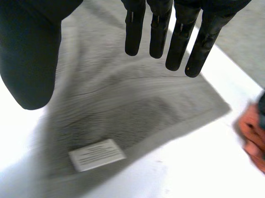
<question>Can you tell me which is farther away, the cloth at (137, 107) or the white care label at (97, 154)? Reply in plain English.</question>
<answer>Between the cloth at (137, 107) and the white care label at (97, 154), the greater distance from the camera belongs to the cloth.</answer>
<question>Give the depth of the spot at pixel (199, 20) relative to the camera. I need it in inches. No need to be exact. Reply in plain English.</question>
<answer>The spot at pixel (199, 20) sits 25 in from the camera.</answer>
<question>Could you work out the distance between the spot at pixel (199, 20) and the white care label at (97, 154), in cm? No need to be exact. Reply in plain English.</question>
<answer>Between the spot at pixel (199, 20) and the white care label at (97, 154), the distance is 66 cm.</answer>
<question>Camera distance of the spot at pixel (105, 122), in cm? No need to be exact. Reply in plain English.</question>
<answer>Relative to the camera, the spot at pixel (105, 122) sits at a depth of 20 cm.</answer>
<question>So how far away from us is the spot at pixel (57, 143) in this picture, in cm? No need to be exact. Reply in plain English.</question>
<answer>The range from the camera to the spot at pixel (57, 143) is 16 cm.</answer>
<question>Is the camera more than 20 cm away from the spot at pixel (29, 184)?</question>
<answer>no</answer>
